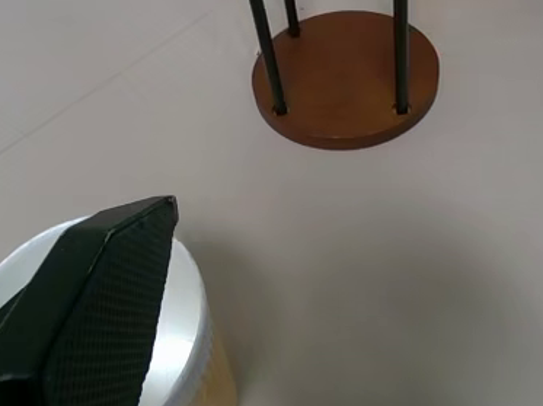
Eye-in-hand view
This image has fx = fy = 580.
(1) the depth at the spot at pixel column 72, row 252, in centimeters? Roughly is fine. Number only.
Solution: 8
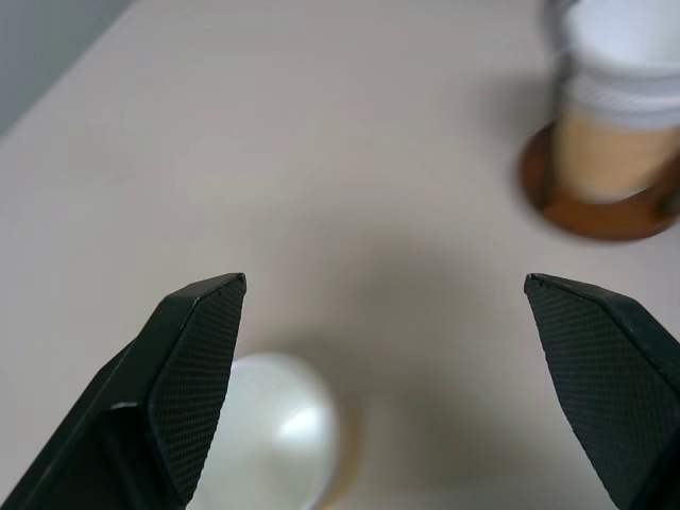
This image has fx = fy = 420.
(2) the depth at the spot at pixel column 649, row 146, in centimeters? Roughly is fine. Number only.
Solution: 22
